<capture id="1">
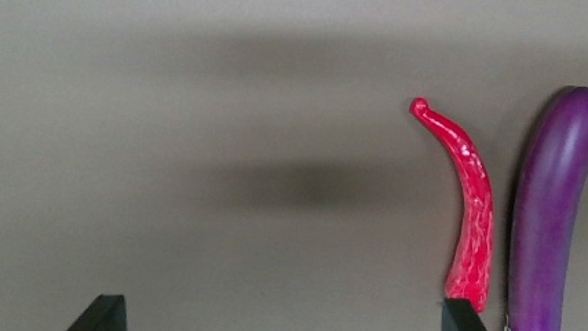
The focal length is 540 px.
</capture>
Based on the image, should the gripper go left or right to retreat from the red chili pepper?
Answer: left
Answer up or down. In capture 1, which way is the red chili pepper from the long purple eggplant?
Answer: down
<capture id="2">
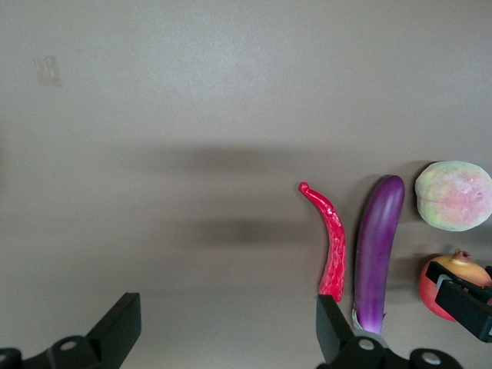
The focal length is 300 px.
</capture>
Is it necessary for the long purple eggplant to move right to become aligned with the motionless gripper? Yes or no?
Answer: no
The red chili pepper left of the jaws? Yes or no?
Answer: no
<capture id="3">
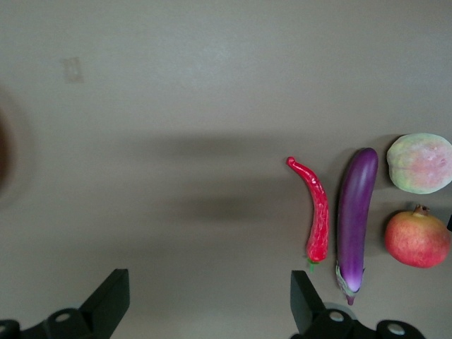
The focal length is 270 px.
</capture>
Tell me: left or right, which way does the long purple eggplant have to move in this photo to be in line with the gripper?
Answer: left
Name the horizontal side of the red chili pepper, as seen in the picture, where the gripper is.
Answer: left
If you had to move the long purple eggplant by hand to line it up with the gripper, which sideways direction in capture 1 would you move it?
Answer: left
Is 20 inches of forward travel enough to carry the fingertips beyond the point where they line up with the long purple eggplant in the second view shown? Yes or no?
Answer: yes
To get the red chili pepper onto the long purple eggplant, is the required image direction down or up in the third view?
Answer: up
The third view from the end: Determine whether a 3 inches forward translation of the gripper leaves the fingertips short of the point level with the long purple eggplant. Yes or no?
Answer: yes
